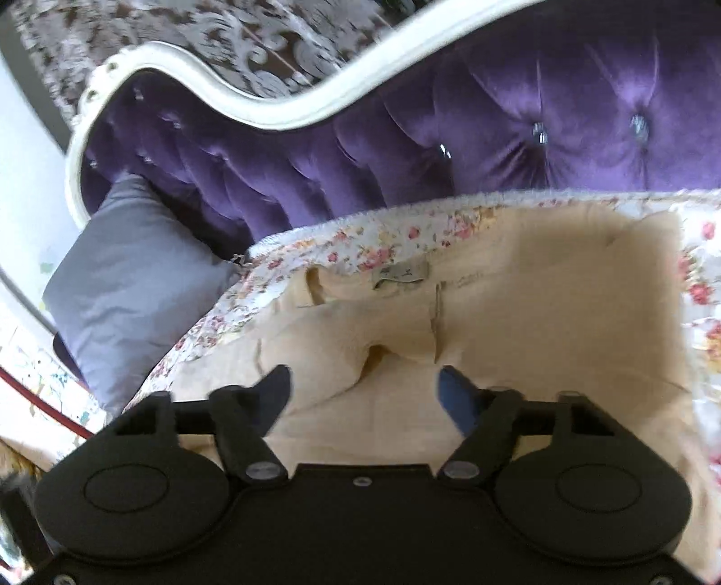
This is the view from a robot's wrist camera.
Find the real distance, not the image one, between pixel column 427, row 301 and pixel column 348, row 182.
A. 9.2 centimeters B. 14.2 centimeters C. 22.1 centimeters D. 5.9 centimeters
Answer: C. 22.1 centimeters
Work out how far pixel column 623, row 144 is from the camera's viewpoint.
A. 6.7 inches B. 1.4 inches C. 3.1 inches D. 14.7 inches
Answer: A. 6.7 inches
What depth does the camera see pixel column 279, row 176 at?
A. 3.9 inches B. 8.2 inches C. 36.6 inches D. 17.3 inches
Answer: D. 17.3 inches
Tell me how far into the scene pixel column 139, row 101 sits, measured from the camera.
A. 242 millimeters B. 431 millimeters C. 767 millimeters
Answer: B. 431 millimeters
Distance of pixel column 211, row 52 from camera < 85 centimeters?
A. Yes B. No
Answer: A. Yes
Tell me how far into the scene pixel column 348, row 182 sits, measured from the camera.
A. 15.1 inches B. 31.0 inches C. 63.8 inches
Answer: A. 15.1 inches
